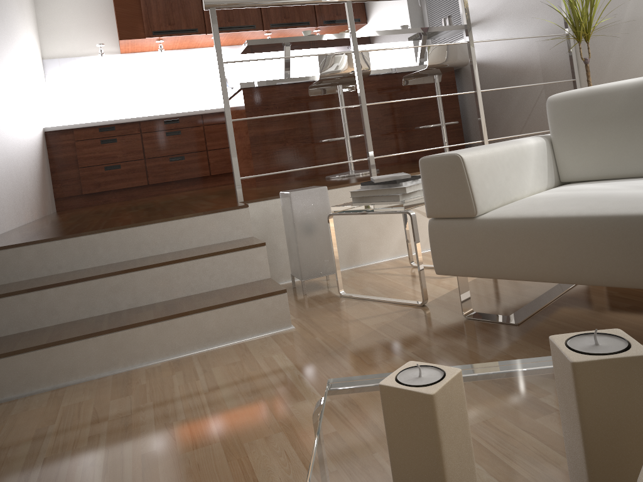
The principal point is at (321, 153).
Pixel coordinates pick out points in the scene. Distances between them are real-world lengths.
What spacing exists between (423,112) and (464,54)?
2.27 ft

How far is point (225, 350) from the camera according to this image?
1.93 meters

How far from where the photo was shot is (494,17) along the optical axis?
4243 millimetres

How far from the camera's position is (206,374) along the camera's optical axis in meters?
1.73

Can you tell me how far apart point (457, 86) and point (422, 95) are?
43 cm

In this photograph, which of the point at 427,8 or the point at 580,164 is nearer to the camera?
the point at 580,164

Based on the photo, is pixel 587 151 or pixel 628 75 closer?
pixel 587 151

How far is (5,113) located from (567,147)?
3364 millimetres

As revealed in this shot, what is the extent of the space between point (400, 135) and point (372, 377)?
3671 millimetres

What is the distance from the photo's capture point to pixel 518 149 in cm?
193

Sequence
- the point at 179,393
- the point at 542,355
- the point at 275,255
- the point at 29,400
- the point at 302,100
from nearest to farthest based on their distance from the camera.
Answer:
the point at 542,355, the point at 179,393, the point at 29,400, the point at 275,255, the point at 302,100

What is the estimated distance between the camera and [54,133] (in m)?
5.23

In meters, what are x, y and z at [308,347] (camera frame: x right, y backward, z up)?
(-0.04, -1.84, -0.65)

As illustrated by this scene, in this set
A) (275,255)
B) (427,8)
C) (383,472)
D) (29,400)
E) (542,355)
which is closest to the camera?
(383,472)

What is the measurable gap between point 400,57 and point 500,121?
5.46ft

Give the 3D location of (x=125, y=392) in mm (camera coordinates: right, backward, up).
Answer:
(-599, -1678, -731)

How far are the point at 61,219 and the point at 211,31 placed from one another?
282 cm

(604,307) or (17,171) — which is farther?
(17,171)

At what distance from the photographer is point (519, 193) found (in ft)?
6.09

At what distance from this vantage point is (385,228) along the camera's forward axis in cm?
303

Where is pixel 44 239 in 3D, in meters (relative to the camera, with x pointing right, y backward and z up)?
(-1.14, -2.26, -0.36)

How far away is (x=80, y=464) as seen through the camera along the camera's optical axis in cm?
128

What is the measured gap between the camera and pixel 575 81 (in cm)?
354
